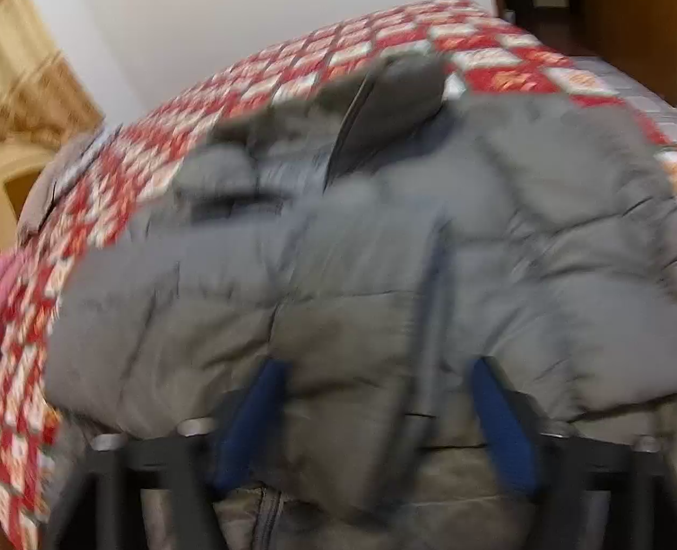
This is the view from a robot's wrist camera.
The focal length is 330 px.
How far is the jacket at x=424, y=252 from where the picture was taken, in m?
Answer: 0.123m.
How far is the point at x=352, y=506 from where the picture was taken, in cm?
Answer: 8.1cm.
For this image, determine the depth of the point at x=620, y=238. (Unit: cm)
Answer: 13.2cm.
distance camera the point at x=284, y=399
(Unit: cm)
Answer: 11.0cm.
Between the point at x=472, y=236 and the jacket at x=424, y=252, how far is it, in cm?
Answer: 6.7cm.
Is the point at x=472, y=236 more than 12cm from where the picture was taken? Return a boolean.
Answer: True
